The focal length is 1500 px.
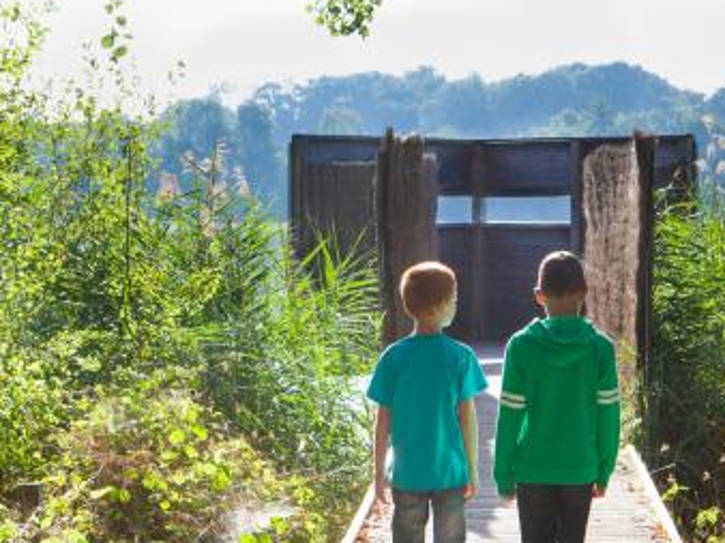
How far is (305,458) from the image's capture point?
10.4 meters

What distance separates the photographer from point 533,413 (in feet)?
18.5

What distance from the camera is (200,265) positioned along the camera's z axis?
40.0 feet

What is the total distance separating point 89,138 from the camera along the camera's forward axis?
1342cm

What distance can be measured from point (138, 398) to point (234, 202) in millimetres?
3537

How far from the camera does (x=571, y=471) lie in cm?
560

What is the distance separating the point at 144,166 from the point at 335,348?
8.21 ft

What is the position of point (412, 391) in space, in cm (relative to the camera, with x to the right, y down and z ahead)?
(19, 45, 565)

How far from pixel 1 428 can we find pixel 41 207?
406cm

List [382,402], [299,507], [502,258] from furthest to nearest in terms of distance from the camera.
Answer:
[502,258] → [299,507] → [382,402]

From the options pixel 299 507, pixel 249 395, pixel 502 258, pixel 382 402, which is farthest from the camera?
pixel 502 258

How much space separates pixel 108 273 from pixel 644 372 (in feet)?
14.4

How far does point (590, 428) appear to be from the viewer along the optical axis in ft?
18.4

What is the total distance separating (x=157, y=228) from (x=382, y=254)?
7.60 feet

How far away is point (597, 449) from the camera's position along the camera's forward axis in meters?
5.65

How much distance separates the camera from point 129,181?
1243 centimetres

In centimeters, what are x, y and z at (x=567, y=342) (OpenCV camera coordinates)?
(76, 26, 560)

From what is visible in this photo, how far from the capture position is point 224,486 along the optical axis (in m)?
8.01

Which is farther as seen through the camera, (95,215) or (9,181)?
(95,215)

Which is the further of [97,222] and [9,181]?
[97,222]

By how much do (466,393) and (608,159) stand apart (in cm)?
710

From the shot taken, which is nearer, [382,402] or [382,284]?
[382,402]

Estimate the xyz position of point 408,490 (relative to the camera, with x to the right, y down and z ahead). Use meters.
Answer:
(0.17, 0.83, 5.69)
